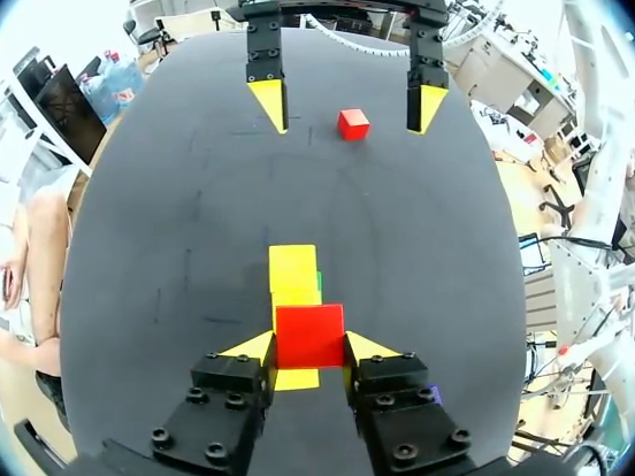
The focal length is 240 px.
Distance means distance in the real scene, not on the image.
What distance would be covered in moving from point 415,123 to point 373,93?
0.893 ft

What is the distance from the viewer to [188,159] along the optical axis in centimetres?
27.2

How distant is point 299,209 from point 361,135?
0.14 m

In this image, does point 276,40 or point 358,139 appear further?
point 358,139

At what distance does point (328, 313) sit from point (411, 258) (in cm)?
18.5

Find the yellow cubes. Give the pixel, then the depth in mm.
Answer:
[295,276], 152 mm

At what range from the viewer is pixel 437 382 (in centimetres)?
21.7

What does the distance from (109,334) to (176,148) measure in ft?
0.84

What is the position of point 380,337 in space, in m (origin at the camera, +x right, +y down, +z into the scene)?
(0.065, 0.102, 0.229)

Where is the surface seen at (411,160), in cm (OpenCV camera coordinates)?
(13.2, -10.9, 31.1)

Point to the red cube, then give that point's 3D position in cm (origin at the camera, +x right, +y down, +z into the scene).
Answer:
(310, 335), at (-0.3, 4.4, 10.4)

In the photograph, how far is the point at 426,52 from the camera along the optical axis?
11.4 cm

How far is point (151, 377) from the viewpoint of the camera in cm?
18.2

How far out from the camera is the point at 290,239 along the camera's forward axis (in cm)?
25.3

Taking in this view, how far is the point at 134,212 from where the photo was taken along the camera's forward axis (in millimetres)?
240

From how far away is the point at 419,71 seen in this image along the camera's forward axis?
0.12m

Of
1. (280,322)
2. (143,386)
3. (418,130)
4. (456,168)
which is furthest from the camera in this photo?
(456,168)

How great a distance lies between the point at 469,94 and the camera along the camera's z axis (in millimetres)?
1363
